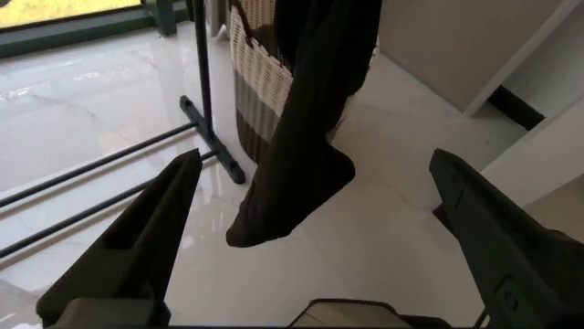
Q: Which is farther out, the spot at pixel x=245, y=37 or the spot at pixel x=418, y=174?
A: Probably the spot at pixel x=418, y=174.
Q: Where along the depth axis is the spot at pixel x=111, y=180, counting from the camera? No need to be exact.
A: The camera is 847 mm from the spot at pixel x=111, y=180.
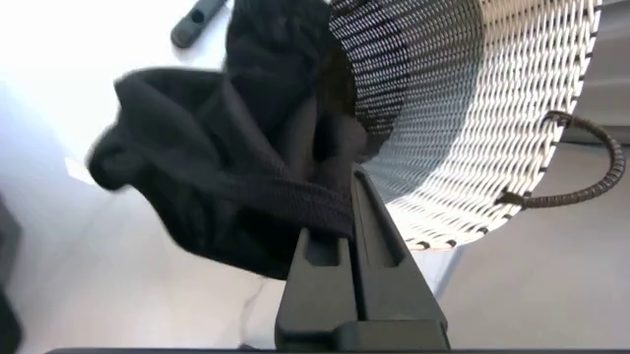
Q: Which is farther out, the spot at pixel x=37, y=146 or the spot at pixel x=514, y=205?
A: Probably the spot at pixel x=37, y=146.
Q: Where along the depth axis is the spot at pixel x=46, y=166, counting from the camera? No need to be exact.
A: The camera is 485 mm from the spot at pixel x=46, y=166.
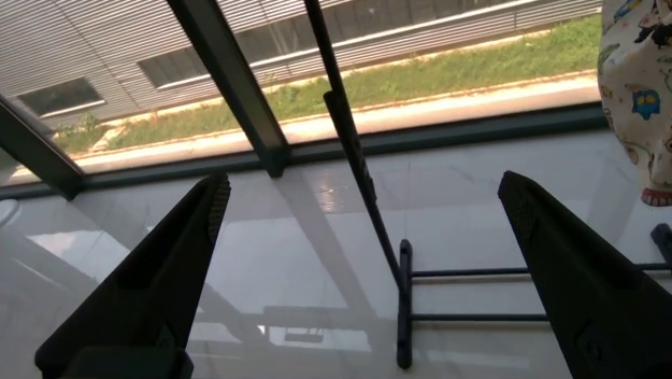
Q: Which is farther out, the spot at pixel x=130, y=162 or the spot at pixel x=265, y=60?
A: Probably the spot at pixel x=130, y=162.
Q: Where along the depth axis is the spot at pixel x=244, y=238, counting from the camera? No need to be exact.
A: The camera is 1140 mm from the spot at pixel x=244, y=238.
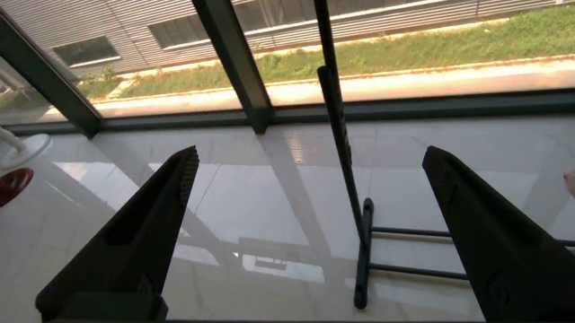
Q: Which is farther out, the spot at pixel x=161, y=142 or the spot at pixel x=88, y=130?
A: Probably the spot at pixel x=88, y=130.
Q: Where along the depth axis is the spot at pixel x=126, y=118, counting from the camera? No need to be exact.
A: The camera is 1523 mm from the spot at pixel x=126, y=118.
